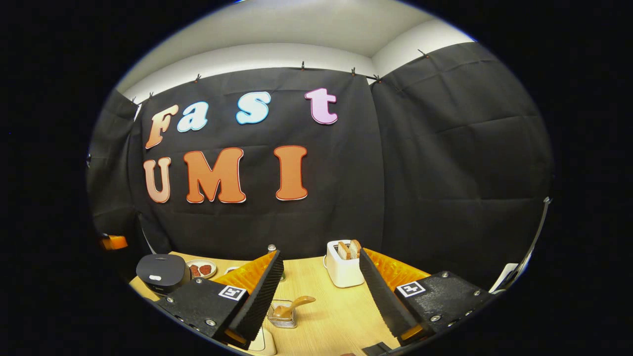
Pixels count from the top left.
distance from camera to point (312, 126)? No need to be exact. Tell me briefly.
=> Roughly 81 cm from the viewpoint.
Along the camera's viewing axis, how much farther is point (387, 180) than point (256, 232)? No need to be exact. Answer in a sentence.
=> That's about 13 cm.
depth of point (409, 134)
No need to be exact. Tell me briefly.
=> Looks like 73 cm.
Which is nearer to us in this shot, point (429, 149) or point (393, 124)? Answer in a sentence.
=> I'd say point (429, 149).
